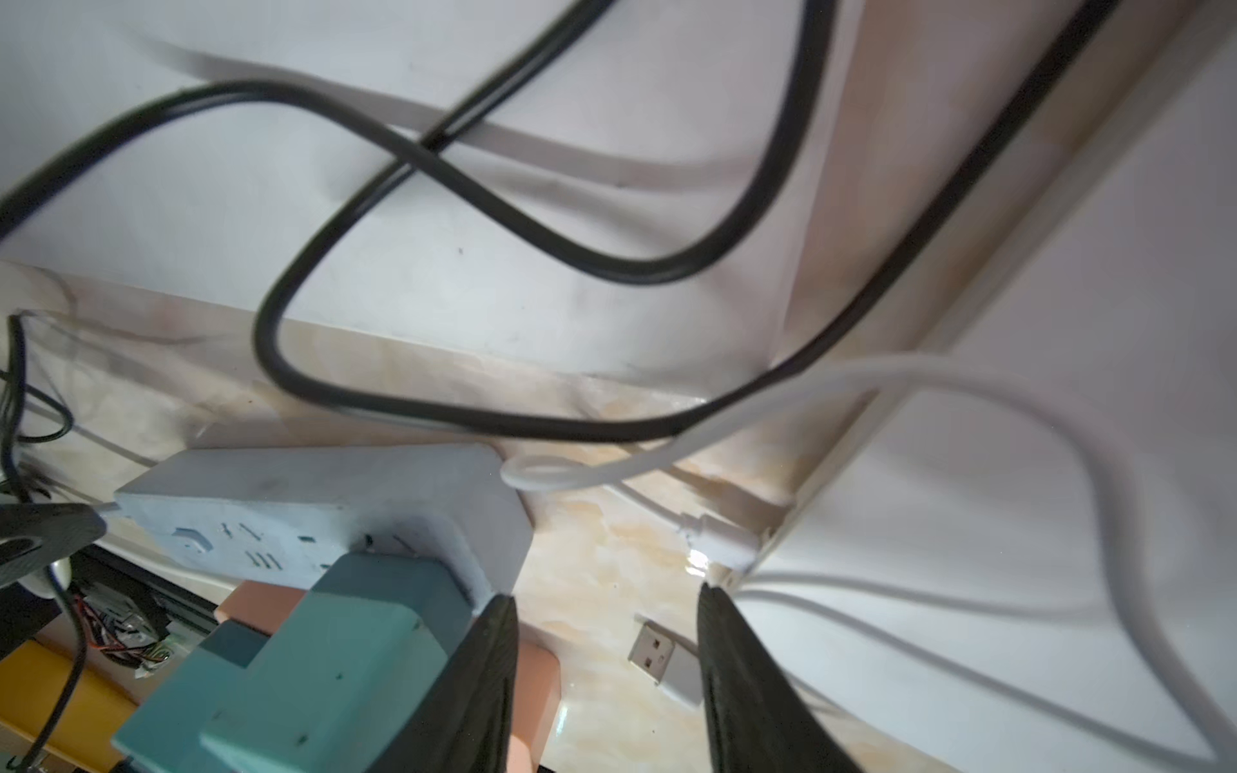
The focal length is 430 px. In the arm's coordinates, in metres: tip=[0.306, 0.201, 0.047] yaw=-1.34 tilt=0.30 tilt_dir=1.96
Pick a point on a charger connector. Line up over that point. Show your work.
Charger connector: at (719, 546)
Spot straight below the gripper: (644, 501)
Offset right in the image: about 0.022 m
Offset up in the image: about 0.000 m
Image right, in the arm's axes = (cos(yaw), sin(yaw)) = (cos(-1.34), sin(-1.34)) = (0.229, -0.973)
Image up, in the arm's axes = (-sin(yaw), cos(yaw)) = (0.973, 0.229)
Move = offset right * image right + offset up * image up = 0.022 * (0.229, -0.973) + 0.000 * (0.973, 0.229) = (0.005, -0.021) m
New position = tip + move = (0.306, 0.201) + (0.005, -0.021) = (0.311, 0.180) m
Distance to move = sqrt(0.005^2 + (-0.021)^2) = 0.022 m
Lined up before the move (within 0.02 m)? 0.022 >= 0.02, so no
